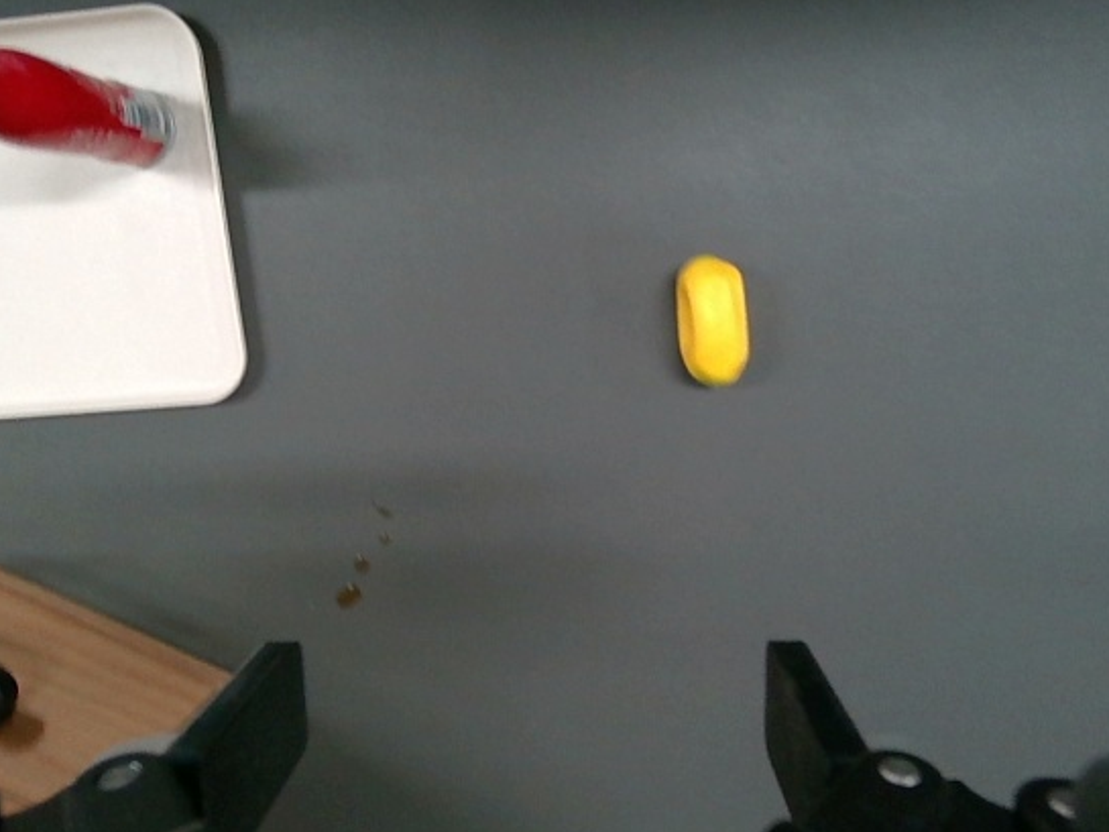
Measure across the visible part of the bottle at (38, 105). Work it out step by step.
Physical size ≈ 4.8 cm
Edge pixels: (26, 145), (53, 62)
Size in pixels = √((53 − 26)² + (145 − 62)²) = 87 px
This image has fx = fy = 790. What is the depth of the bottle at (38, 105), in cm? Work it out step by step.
Depth = focal length × physical size / size in pixels = 790 × 4.8 / 87 = 43.6 cm
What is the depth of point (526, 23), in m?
0.504
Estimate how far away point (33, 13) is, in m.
0.520
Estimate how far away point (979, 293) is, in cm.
51.8
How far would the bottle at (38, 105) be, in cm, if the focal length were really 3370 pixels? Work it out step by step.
Depth = focal length × physical size / size in pixels = 3370 × 4.8 / 87 = 185.9 cm
